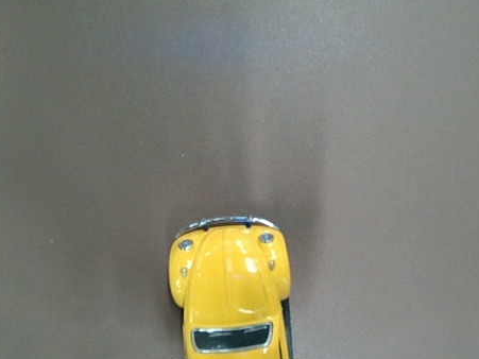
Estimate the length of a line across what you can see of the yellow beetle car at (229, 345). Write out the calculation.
Physical size ~ 3.9 cm
Opposite edges: (185, 350), (290, 340)
Size in pixels = sqrt((290 - 185)**2 + (350 - 340)**2) = 105 px
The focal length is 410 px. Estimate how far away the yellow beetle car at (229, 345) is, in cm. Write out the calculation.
Distance = focal length * physical size / size in pixels = 410 * 3.9 / 105 = 15.2 cm
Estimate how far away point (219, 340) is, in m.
0.145
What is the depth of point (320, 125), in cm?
16.5
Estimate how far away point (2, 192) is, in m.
0.156
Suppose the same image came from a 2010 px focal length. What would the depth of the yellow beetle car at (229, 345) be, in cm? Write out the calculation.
Distance = focal length * physical size / size in pixels = 2010 * 3.9 / 105 = 74.7 cm
